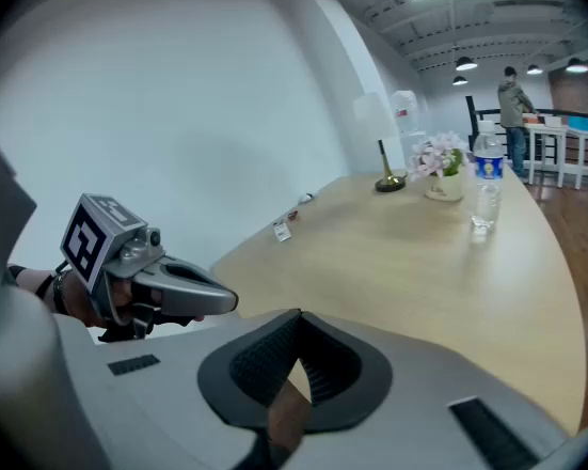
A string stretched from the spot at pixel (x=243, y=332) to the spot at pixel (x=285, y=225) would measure 53 cm.
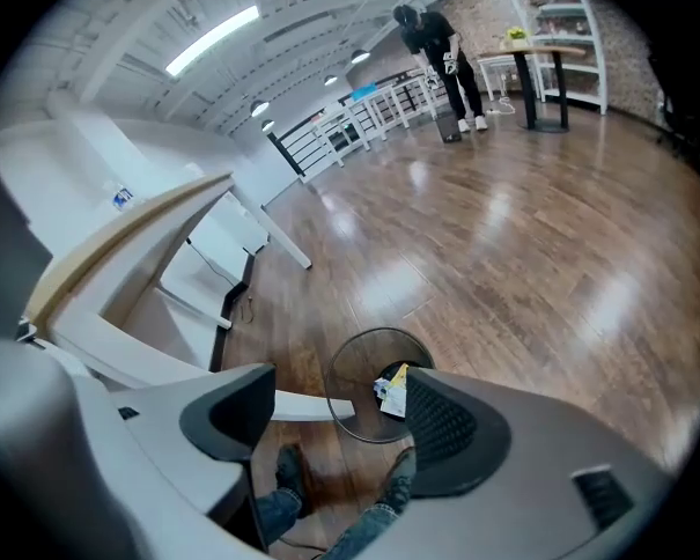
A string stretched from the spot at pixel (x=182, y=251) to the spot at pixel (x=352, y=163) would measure 240 cm.
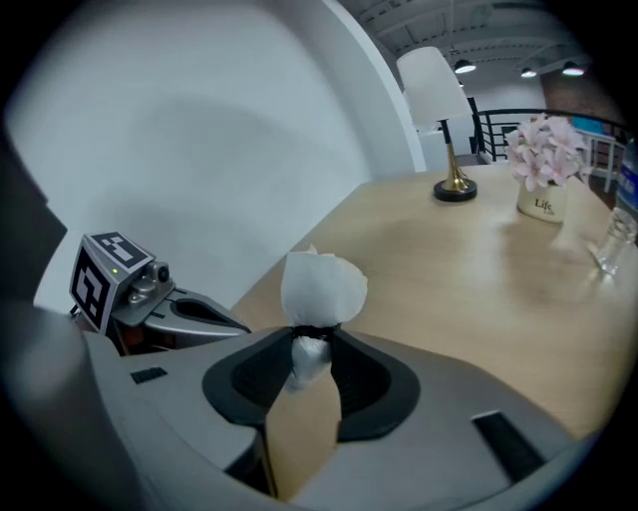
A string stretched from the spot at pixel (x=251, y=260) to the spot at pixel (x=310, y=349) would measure 42 cm.
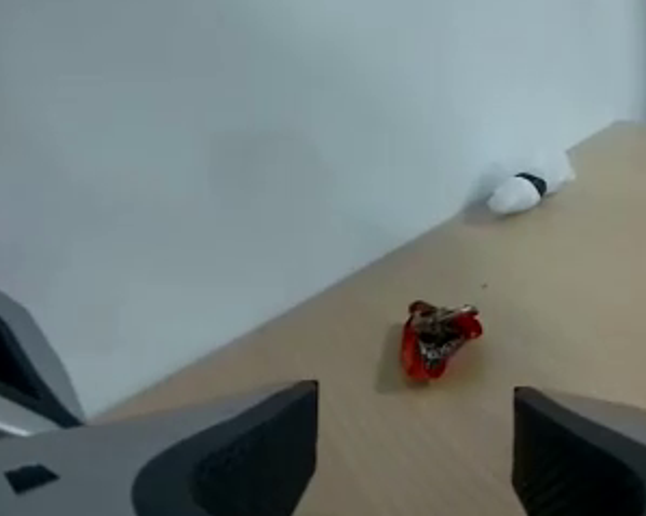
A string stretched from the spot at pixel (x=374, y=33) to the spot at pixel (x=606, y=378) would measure 31 cm.
